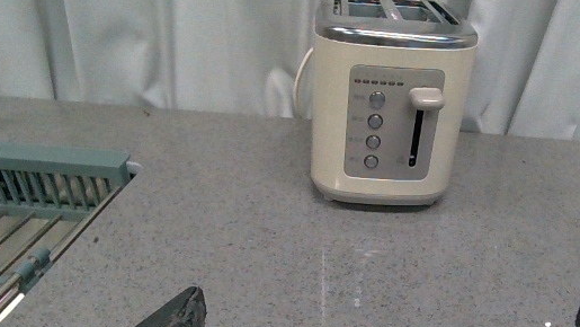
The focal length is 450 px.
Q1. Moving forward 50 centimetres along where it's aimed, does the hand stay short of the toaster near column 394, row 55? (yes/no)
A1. no

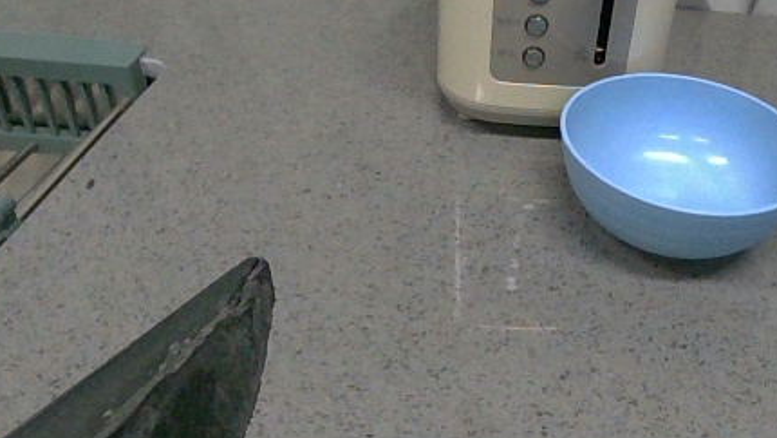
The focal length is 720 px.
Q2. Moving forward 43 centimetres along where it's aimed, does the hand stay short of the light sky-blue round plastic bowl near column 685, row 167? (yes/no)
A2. no

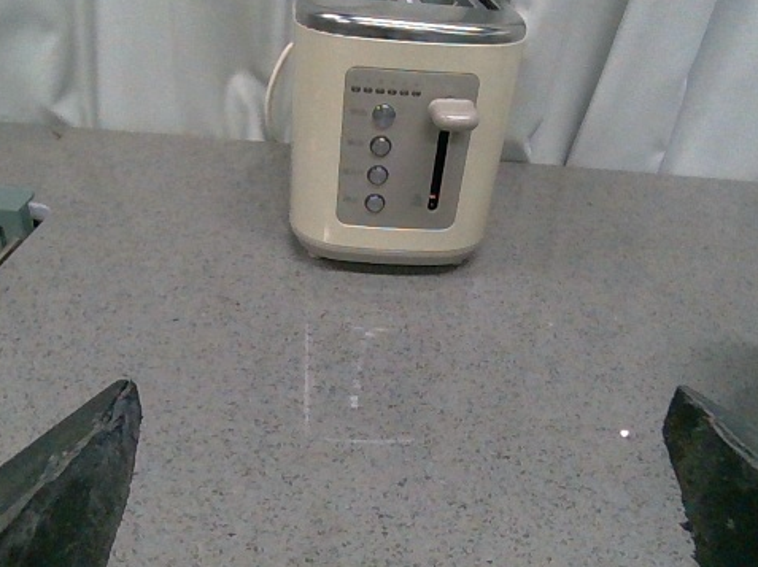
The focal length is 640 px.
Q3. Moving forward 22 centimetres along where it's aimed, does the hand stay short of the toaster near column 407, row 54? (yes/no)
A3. yes

